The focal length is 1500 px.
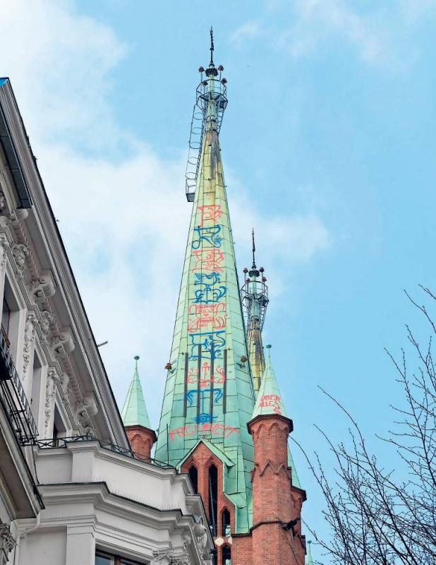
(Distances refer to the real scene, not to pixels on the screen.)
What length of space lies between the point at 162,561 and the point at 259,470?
35936 mm

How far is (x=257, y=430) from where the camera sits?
5806cm

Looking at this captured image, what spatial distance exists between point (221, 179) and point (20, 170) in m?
50.8

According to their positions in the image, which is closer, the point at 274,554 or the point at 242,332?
the point at 274,554

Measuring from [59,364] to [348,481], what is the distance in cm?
902

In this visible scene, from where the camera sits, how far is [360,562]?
16094mm

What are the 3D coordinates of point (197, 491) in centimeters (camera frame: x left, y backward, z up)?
(84, -6041, -842)

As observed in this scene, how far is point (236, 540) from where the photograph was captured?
58.5 m

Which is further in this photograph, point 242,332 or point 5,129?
point 242,332

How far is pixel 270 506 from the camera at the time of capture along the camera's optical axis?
5678 cm

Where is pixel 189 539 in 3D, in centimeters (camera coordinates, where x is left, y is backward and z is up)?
(43, -2261, -388)

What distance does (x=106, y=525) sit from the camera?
2116 centimetres

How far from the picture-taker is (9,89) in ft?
68.7

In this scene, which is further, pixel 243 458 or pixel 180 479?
pixel 243 458

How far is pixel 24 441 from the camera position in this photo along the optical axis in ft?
65.5

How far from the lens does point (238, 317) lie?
6619 centimetres

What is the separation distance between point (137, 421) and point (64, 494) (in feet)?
125

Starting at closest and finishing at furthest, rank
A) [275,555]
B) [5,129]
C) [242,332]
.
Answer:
1. [5,129]
2. [275,555]
3. [242,332]

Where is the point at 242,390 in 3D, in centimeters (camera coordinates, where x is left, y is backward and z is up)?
(-104, -6391, -463)

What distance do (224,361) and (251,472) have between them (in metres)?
6.48

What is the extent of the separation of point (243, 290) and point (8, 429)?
6106 cm

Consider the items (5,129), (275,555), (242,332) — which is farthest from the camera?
(242,332)

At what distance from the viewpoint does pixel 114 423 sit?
1139 inches
